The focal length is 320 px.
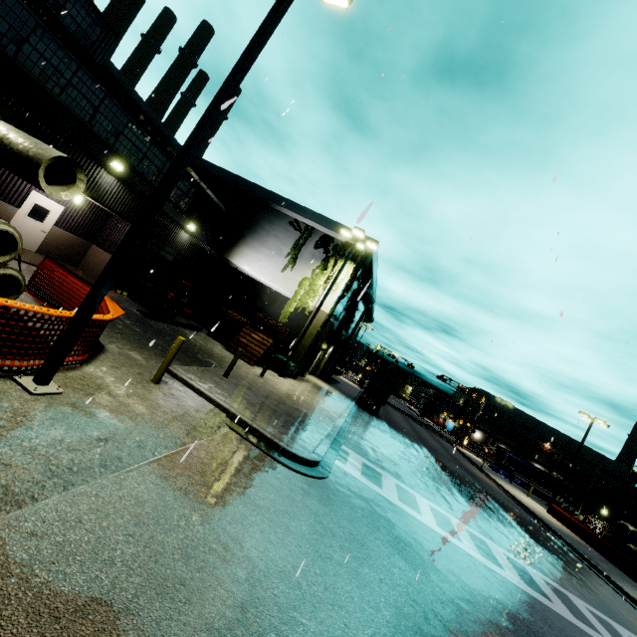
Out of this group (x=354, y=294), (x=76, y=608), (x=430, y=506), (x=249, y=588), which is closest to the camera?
(x=76, y=608)

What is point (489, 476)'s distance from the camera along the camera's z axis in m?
32.9

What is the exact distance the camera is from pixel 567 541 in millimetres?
19797

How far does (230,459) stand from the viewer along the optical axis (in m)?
6.91

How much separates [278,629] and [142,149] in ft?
58.5

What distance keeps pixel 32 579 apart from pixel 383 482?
34.6ft

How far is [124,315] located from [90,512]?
1114 centimetres

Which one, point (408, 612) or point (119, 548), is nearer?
point (119, 548)

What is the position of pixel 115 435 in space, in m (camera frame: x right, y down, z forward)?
(-3.37, 1.94, 5.29)

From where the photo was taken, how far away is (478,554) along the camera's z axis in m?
9.74

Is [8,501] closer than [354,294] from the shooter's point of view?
Yes

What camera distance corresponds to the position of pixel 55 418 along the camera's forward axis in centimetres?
486

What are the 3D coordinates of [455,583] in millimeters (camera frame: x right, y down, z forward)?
(3085, 5979, 7180)

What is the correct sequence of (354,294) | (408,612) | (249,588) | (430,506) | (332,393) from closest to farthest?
(249,588), (408,612), (430,506), (332,393), (354,294)

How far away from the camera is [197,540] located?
430 centimetres

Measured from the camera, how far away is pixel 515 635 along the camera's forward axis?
21.3 ft

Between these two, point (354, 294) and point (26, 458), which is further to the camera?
point (354, 294)

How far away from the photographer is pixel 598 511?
35844 mm

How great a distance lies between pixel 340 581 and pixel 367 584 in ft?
2.11

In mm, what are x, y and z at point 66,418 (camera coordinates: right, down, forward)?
(-3964, 1572, 5004)

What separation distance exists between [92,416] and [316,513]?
4.72 metres

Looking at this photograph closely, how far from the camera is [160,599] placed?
3312mm

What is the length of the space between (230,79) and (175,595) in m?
7.63
